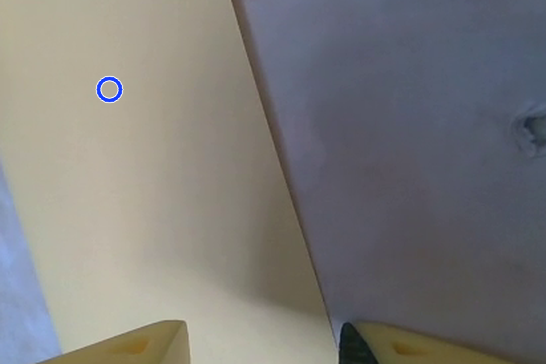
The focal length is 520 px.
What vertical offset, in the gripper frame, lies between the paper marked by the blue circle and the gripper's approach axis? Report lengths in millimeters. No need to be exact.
35 up

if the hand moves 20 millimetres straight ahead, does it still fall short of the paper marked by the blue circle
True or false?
true

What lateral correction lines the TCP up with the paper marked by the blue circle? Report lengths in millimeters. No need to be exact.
34 to the left

